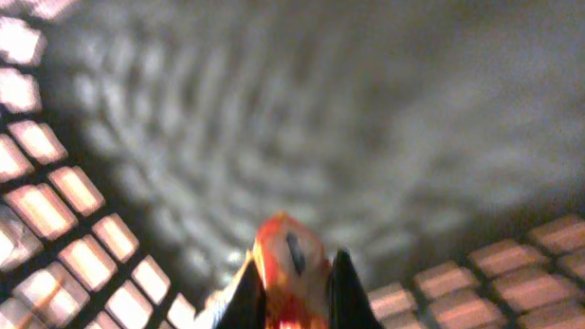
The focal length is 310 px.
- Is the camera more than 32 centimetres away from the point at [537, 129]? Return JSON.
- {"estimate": false}
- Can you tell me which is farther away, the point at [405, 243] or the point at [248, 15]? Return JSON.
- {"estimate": "point at [405, 243]"}
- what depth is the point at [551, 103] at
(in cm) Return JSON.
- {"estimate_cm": 17.1}
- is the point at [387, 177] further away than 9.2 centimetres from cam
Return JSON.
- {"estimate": true}
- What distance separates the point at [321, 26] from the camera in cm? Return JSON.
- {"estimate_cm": 16.4}
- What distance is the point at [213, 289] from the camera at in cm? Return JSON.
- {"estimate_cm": 21.9}
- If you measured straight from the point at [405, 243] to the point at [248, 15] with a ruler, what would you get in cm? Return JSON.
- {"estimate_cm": 16.8}
